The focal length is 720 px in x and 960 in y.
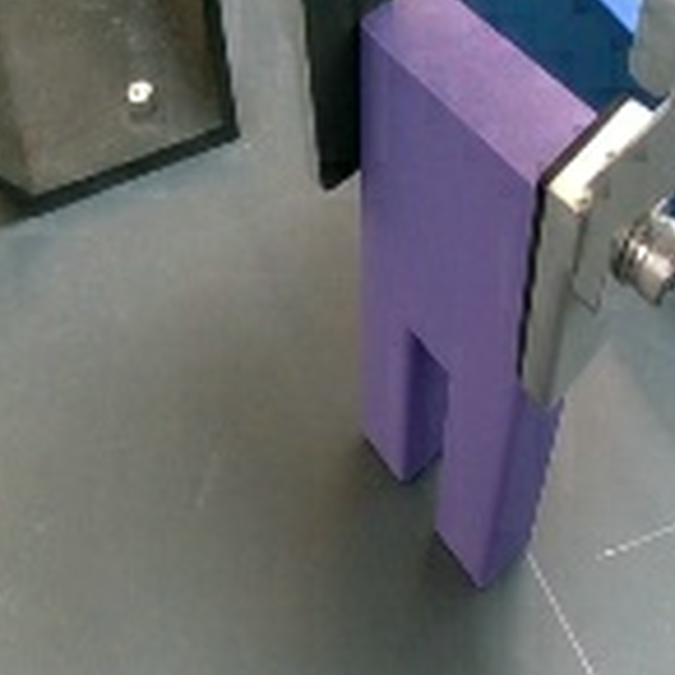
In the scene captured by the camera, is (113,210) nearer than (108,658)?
No

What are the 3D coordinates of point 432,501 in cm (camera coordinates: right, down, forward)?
(2.7, 3.5, 20.3)

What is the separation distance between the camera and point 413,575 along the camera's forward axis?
0.191 meters

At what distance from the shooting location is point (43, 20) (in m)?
0.335

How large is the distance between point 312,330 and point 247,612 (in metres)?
0.076

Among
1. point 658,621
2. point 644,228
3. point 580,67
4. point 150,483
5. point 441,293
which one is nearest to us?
point 644,228

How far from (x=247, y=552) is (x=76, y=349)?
84mm

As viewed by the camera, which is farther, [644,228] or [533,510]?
[533,510]

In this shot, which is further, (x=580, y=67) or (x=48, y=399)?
(x=580, y=67)

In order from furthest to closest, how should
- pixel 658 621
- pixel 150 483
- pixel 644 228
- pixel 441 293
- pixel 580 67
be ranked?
1. pixel 580 67
2. pixel 150 483
3. pixel 658 621
4. pixel 441 293
5. pixel 644 228

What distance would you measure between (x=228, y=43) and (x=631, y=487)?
0.227 meters

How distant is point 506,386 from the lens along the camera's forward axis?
14.8 cm

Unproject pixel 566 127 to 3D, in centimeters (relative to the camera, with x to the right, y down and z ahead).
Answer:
(4.1, -2.9, 12.8)

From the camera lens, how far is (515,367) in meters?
0.143

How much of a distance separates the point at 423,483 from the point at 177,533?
6.9 cm

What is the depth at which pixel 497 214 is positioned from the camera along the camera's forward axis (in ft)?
0.429

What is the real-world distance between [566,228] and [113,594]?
0.466 ft

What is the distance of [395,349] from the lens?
0.609ft

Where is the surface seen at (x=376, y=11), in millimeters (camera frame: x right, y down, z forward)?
(8, -50, 149)

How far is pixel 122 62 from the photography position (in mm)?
315

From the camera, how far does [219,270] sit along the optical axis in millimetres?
257

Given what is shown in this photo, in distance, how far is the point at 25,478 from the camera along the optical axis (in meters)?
0.216
